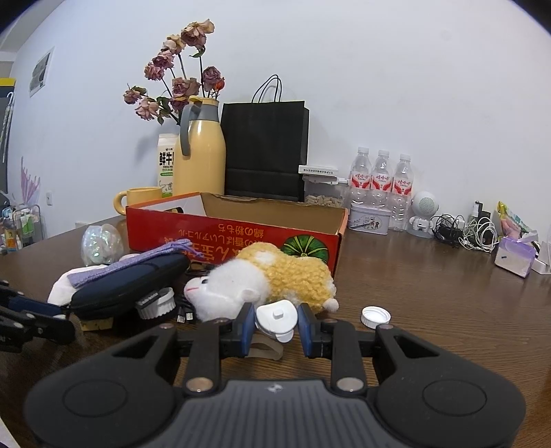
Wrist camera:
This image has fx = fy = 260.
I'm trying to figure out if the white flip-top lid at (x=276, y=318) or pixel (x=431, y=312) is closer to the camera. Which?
The white flip-top lid at (x=276, y=318)
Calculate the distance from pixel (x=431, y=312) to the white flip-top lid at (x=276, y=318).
22.7 cm
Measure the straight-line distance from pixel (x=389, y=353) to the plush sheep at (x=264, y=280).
15.6 cm
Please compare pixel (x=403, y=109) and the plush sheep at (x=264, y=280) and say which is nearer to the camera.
The plush sheep at (x=264, y=280)
